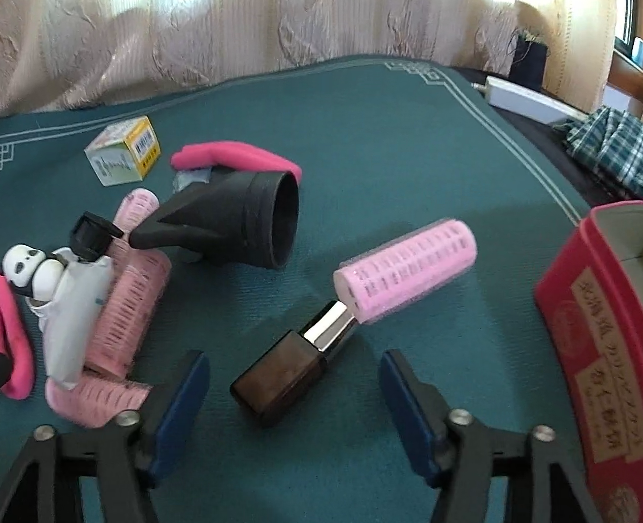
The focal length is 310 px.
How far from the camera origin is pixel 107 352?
11.2 cm

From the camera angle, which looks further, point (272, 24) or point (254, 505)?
point (272, 24)

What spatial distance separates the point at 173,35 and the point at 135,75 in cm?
7.8

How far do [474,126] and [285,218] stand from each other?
23.7 cm

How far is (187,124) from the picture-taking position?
0.974 feet

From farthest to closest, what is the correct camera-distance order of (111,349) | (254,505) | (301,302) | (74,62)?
(74,62)
(301,302)
(111,349)
(254,505)

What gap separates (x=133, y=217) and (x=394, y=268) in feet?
0.518

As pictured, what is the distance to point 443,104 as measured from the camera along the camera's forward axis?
300 mm

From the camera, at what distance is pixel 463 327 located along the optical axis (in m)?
0.140

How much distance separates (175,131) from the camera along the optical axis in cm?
29.0

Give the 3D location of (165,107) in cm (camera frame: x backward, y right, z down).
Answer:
(-34.5, -20.4, -21.1)

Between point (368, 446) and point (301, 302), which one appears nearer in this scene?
point (368, 446)

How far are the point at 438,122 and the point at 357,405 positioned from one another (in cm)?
26.8

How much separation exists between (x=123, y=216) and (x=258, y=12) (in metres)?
0.321

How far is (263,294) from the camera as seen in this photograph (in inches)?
6.20

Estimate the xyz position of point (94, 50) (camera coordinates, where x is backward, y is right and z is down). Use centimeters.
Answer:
(-26.2, -29.5, -29.3)

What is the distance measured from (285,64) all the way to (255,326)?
390 mm

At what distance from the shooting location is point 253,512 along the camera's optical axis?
91 mm

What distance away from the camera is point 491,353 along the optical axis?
0.427 ft

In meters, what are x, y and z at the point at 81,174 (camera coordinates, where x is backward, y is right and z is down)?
(-0.264, -0.267, -0.103)

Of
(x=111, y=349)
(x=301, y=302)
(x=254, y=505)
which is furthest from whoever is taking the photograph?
(x=301, y=302)

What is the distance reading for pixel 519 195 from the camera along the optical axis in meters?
0.203

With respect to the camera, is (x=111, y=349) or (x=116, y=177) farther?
(x=116, y=177)
